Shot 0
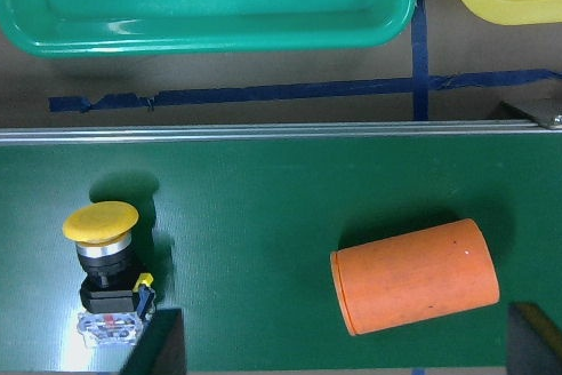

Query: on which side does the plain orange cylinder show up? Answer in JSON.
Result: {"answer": "right"}
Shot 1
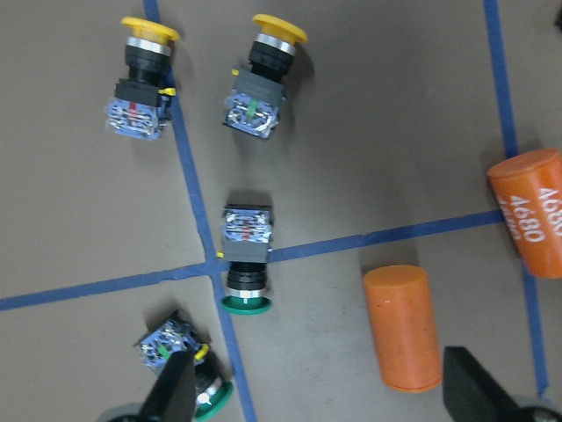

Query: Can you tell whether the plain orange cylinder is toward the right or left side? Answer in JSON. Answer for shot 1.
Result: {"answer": "right"}
